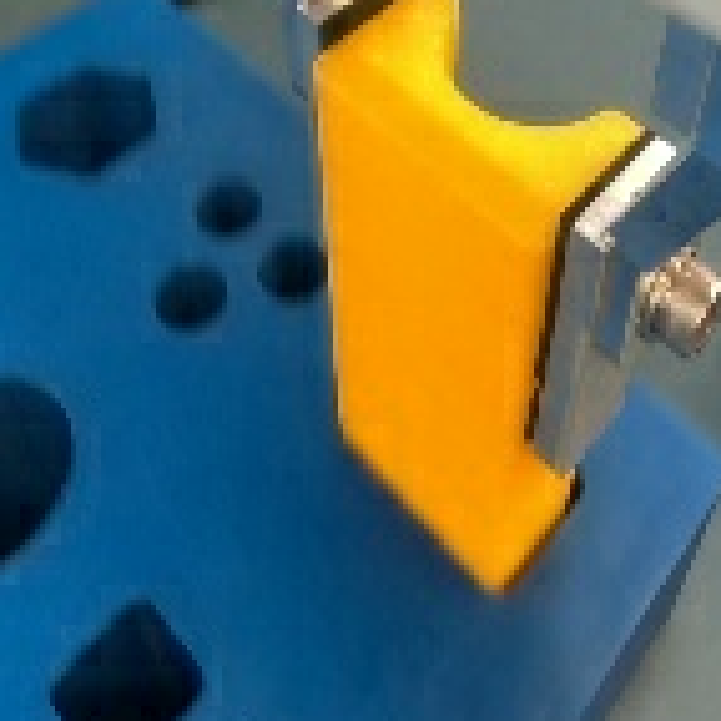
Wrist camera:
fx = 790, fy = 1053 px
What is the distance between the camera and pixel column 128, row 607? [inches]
6.2 in
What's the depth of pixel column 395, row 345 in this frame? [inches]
5.6 in
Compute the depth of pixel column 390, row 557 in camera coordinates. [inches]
6.3 in
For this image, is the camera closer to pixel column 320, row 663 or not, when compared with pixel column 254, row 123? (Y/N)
Y
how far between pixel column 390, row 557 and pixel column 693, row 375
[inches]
5.3 in
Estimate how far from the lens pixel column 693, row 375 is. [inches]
9.7 in
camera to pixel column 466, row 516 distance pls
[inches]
5.8 in
